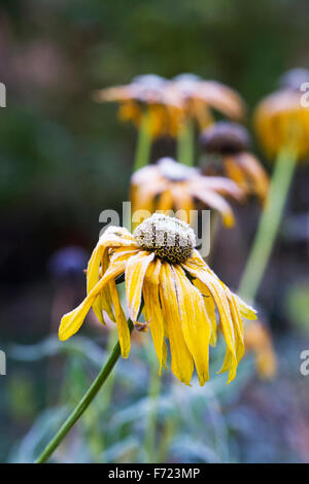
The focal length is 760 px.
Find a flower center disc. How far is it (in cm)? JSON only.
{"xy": [166, 238], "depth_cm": 25.2}
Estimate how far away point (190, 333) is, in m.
0.235
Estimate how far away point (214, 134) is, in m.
0.398
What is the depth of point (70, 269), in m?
0.409
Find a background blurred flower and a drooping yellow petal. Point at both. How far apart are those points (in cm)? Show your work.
Background blurred flower: pixel (181, 189), depth ≈ 34.8 cm
Drooping yellow petal: pixel (174, 326), depth ≈ 23.9 cm
Difference across the image ≈ 5.1 cm
Depth difference = 34.8 - 23.9 = 10.9 cm
Straight-line distance = √(difference across the image² + depth difference²) = √(5.1² + 10.9²) = 12.0 cm
